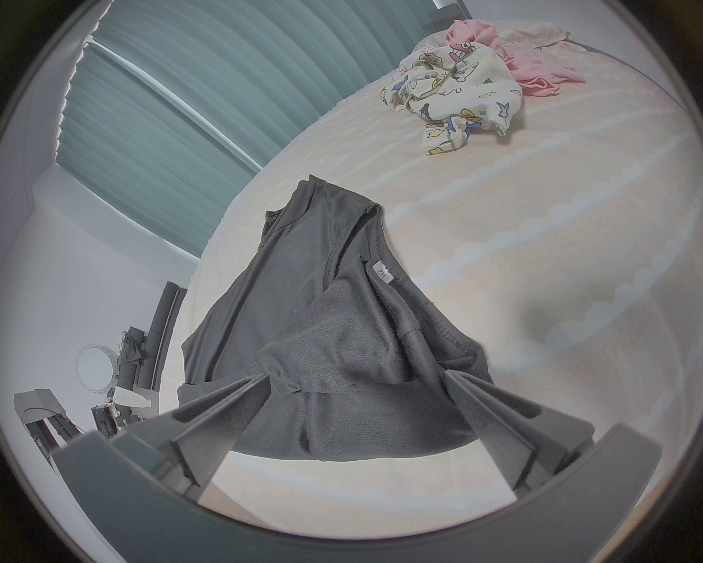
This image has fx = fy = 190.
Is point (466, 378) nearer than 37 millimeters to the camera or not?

No.

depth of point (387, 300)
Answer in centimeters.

14.0

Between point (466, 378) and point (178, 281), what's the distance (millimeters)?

2862

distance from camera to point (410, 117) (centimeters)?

27.1

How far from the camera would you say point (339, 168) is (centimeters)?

32.0

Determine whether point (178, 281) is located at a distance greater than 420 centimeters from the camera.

No.

